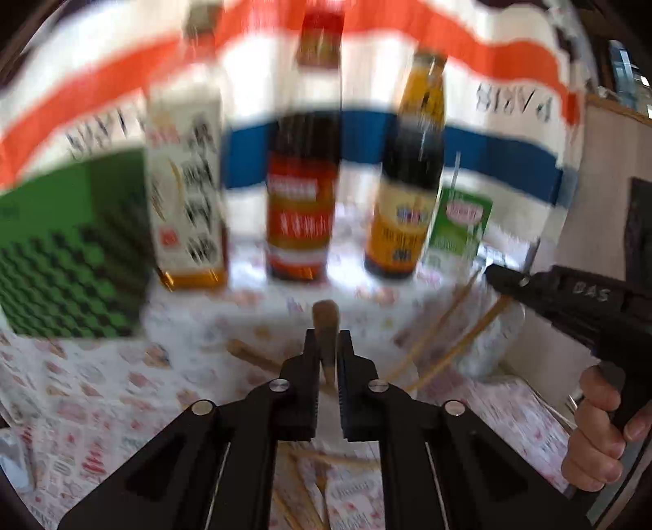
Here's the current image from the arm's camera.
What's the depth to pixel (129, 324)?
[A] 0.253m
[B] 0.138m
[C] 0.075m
B
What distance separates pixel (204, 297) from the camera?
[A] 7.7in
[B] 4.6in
A
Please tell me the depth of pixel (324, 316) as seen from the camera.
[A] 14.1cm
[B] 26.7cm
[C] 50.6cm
A
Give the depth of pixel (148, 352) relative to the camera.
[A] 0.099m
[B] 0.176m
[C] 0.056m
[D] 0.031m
B
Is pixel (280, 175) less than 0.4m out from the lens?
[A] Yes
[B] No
A
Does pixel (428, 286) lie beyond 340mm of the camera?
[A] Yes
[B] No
B
